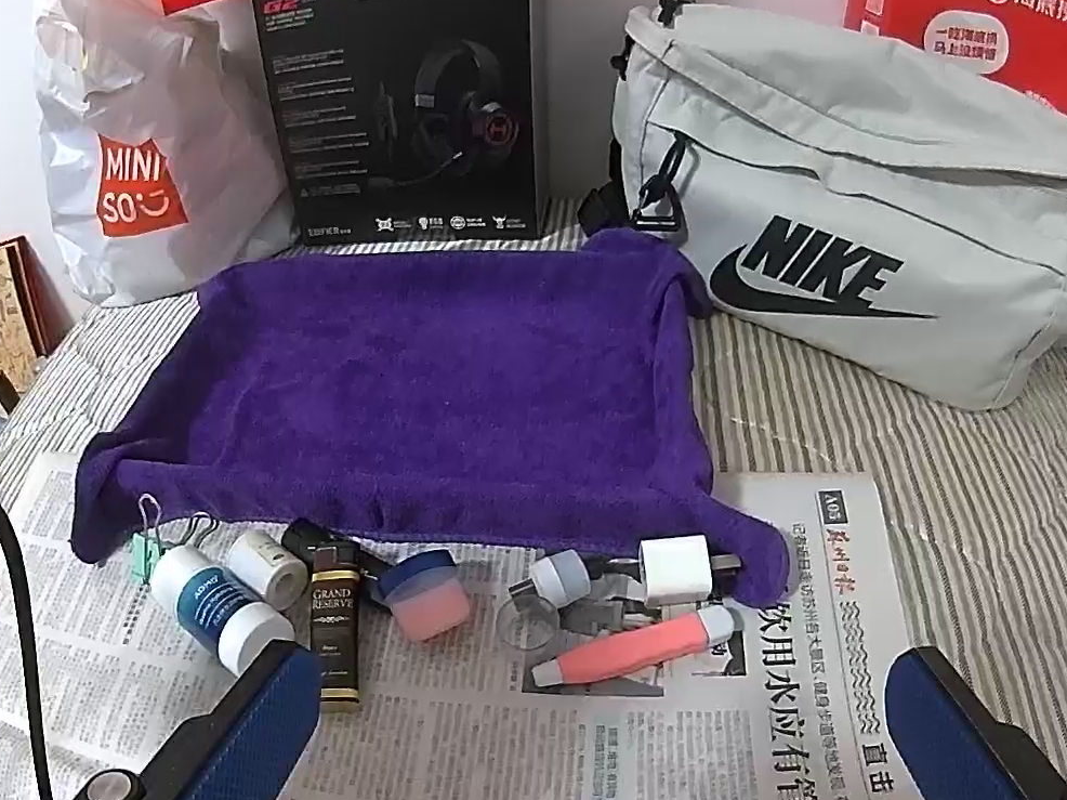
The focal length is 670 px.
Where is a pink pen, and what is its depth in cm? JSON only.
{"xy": [629, 651], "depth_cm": 27.1}
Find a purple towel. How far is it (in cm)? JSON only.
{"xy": [394, 397], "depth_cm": 38.4}
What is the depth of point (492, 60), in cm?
40.4
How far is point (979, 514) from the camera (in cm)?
33.1
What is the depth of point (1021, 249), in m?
0.310
